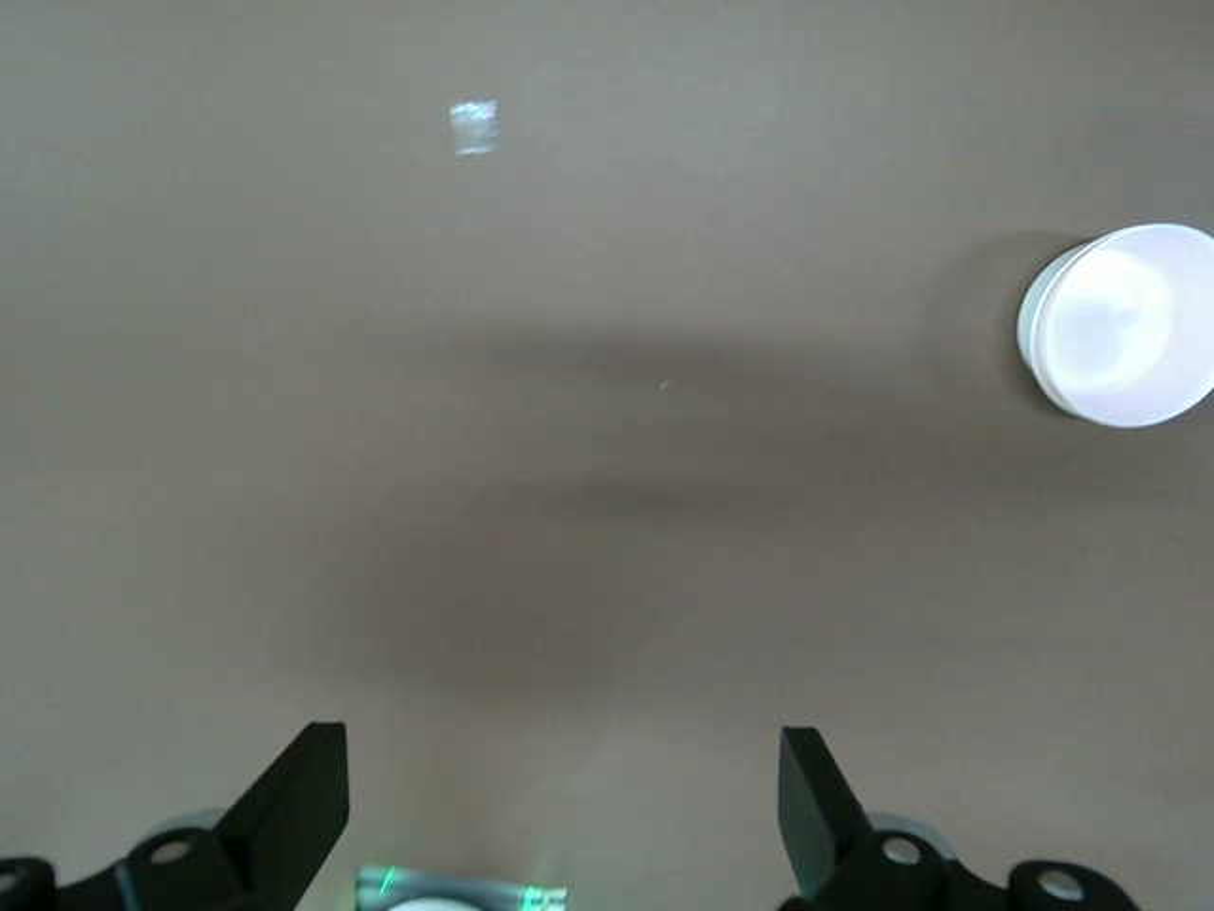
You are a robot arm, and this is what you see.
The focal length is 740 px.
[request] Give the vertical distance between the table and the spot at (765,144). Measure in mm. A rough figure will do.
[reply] 0
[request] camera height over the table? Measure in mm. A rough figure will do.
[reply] 508
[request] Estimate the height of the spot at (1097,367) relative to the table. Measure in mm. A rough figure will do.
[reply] 16
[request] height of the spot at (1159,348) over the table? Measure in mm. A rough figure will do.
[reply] 19
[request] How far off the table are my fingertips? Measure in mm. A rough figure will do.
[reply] 375
